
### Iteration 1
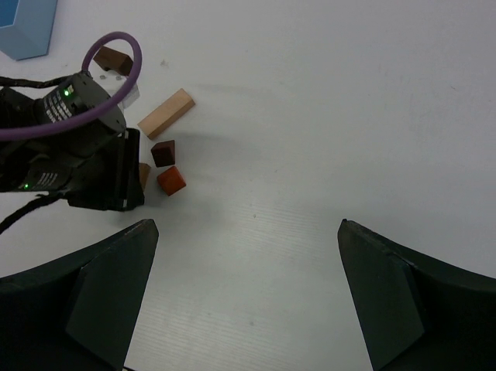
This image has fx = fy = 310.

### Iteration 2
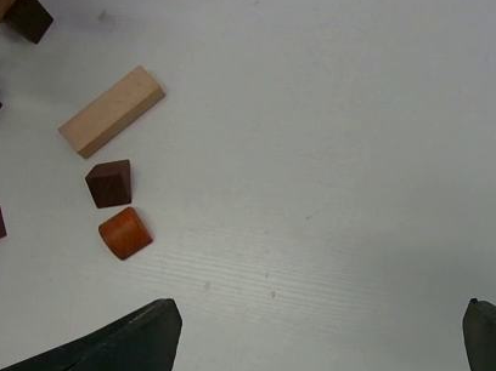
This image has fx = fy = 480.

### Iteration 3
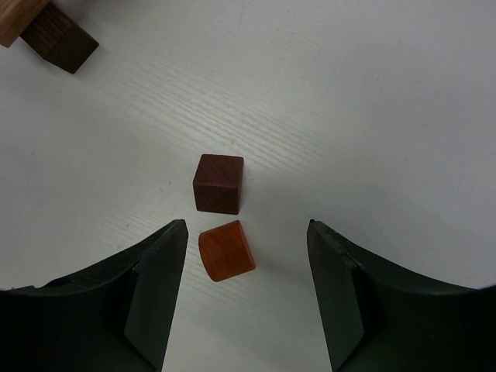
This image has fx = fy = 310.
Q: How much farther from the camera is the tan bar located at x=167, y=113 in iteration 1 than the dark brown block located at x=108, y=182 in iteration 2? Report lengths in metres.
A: 0.074 metres
